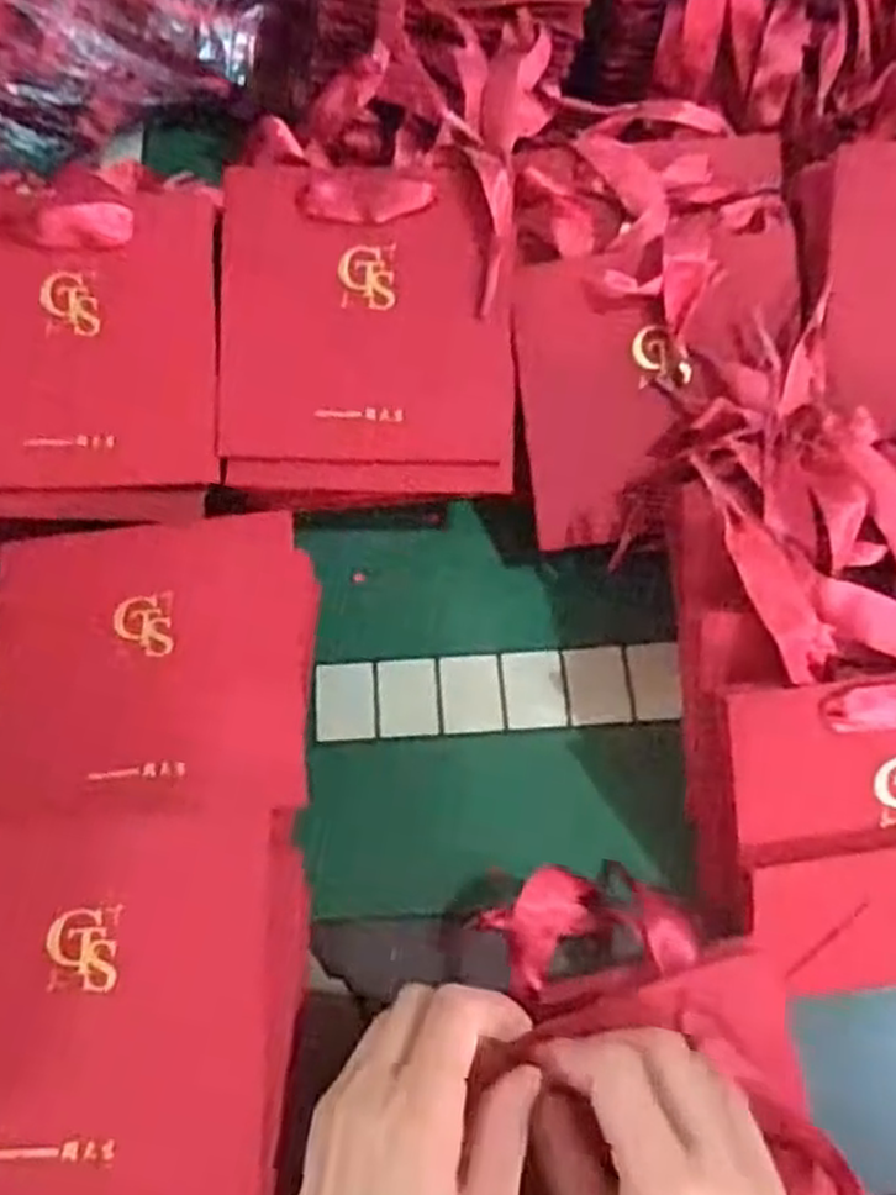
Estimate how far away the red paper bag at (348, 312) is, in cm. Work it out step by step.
Endpoints: (308, 169), (308, 495)
Real size ≈ 15.9 cm
Size in the image = 495 − 169 = 326 px
Focal length ≈ 960 px
Distance from the camera = focal length × real size ÷ size in the image = 960 × 15.9 ÷ 326 = 46.8 cm
